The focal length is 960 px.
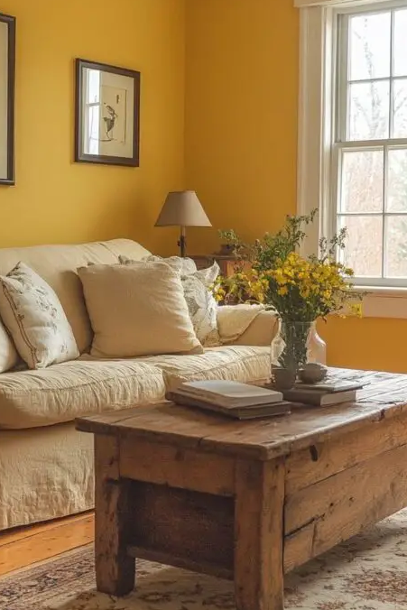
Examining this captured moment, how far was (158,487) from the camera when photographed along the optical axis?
259cm

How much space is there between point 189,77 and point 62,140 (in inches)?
45.6

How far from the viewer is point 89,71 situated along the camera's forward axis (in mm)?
5122

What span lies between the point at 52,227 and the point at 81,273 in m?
0.77

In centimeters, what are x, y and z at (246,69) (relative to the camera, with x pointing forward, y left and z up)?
(555, -25, 137)

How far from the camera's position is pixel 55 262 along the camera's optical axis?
4.35m

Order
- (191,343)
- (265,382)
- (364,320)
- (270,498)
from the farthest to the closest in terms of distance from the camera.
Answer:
(364,320) → (191,343) → (265,382) → (270,498)

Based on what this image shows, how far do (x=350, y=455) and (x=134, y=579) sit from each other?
70cm

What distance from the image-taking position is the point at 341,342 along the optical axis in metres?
5.28

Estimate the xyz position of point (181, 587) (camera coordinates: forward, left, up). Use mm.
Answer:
(2706, 60, -790)

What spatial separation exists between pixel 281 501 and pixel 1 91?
9.56ft

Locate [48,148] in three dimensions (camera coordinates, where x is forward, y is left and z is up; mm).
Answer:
(4932, 795, 802)

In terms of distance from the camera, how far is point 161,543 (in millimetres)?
2583

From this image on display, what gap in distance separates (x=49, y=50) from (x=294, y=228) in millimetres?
2365

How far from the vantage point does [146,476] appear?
8.37 feet

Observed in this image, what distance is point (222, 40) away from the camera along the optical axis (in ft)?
18.5

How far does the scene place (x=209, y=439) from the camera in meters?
2.36

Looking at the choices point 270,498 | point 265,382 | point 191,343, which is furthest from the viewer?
point 191,343

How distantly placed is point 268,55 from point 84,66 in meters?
1.08

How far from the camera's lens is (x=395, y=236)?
16.9ft

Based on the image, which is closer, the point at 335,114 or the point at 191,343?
the point at 191,343

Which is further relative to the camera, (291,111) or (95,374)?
(291,111)

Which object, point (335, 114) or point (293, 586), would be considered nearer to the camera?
point (293, 586)
